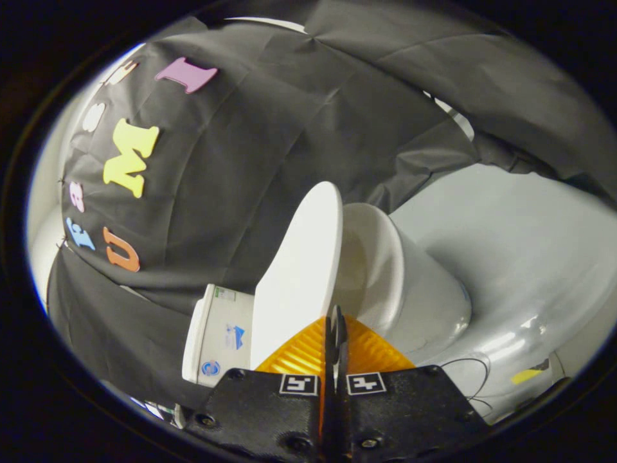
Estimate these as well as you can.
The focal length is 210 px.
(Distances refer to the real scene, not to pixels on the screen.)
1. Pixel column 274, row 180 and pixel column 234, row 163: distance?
0.205 m.
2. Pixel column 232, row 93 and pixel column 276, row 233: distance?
0.803 m.
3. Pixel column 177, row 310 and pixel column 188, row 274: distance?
0.373 m.
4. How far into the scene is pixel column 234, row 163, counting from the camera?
0.805 m.
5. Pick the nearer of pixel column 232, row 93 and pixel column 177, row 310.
Pixel column 232, row 93.
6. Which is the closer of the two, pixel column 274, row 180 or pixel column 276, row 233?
Pixel column 274, row 180.
